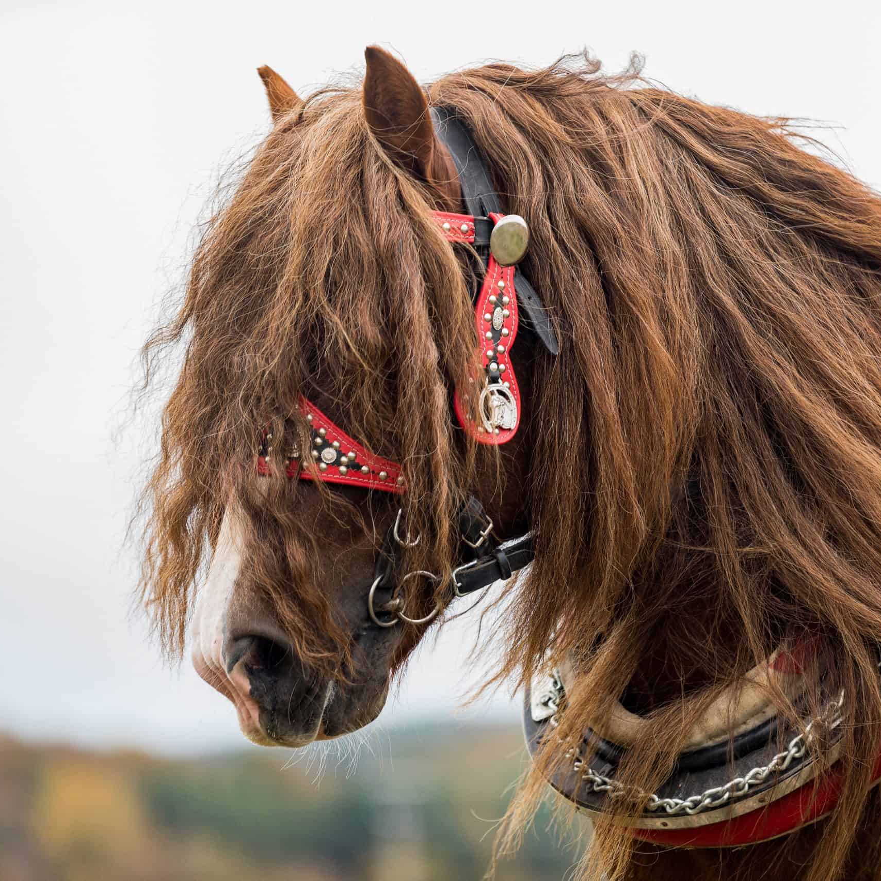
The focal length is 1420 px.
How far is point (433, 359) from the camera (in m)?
1.215
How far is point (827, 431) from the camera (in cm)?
130.9
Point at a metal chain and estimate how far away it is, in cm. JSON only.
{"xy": [701, 798], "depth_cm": 131.1}
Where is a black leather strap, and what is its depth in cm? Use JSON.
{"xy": [486, 205], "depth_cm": 130.9}
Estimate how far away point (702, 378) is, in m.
1.335
